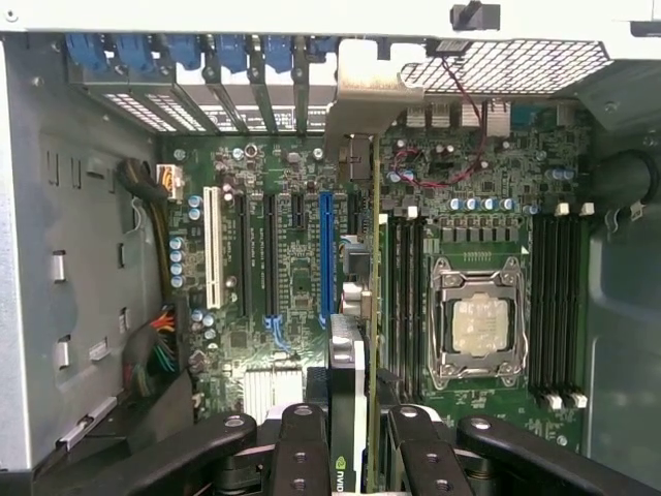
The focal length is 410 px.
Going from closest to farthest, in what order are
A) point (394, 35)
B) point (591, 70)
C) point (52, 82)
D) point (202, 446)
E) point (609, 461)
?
point (202, 446), point (394, 35), point (52, 82), point (591, 70), point (609, 461)

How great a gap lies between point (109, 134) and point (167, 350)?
0.460 feet

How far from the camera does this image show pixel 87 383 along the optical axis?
0.651ft

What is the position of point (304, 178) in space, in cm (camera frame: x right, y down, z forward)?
(-1.9, -5.5, 30.0)

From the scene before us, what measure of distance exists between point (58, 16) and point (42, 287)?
0.10 metres

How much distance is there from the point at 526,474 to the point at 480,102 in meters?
0.25

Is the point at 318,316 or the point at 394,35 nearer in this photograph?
the point at 394,35

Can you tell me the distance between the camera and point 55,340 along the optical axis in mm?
174

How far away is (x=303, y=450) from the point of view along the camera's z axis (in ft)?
0.28

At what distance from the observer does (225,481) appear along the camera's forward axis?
3.60 inches

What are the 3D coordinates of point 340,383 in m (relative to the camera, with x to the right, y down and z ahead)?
(0.003, 0.039, 0.122)

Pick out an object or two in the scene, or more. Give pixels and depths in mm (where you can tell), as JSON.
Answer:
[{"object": "green motherboard", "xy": [289, 269], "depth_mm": 303}, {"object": "processor socket", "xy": [480, 320], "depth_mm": 308}, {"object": "gpu", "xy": [346, 357]}]

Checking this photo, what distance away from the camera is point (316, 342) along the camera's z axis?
0.31m

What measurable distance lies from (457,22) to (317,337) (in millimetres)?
224

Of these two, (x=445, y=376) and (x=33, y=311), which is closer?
(x=33, y=311)

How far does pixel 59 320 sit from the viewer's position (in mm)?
177

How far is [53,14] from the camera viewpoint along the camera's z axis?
0.465ft

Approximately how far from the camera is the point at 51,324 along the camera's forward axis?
171 mm
